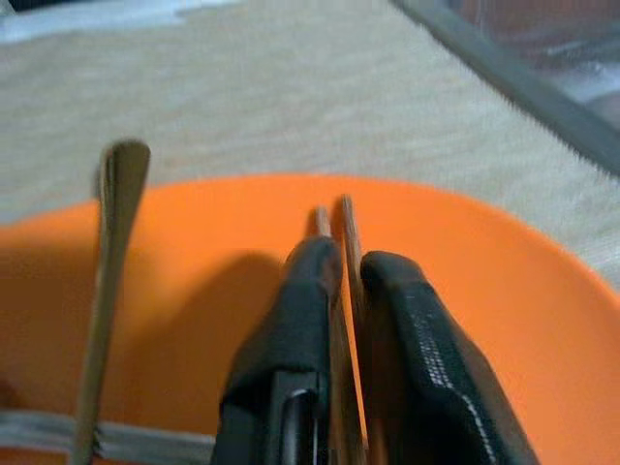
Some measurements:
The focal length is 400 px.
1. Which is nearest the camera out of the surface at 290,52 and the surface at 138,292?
surface at 138,292
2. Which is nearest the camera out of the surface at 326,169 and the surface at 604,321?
surface at 604,321
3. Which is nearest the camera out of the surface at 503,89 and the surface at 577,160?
surface at 577,160
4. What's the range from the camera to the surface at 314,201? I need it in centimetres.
14.9
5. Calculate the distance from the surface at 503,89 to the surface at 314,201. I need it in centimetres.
14.3
